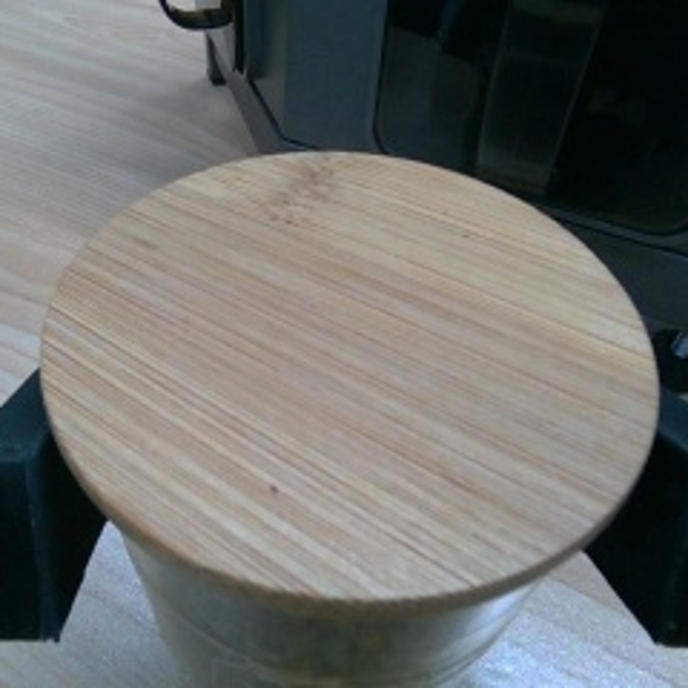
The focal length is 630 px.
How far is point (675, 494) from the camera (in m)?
0.064
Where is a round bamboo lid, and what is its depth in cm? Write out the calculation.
Pixel: (351, 376)
Edges: (44, 360), (656, 408)
Span in pixels = √((656 - 44)² + (408 - 360)²) = 614 px
Actual span ≈ 5.5 cm
Depth = focal length × actual span / span in pixels = 630 × 5.5 / 614 = 5.6 cm
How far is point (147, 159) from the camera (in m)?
0.254
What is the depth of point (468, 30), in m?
0.137
